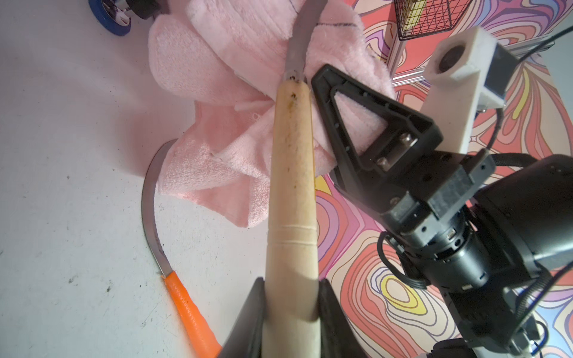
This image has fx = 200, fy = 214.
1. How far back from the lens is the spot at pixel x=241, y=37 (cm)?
Maybe 12.8 cm.
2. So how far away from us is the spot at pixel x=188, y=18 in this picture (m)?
Close to 0.125 m.
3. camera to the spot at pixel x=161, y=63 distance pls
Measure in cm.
It's roughly 13.4 cm from the lens.
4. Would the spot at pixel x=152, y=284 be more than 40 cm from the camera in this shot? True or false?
false
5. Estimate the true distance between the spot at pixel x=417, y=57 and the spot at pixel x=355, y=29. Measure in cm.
Somewhere around 74.4 cm.
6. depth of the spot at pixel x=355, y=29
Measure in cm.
I'd say 13.1 cm.
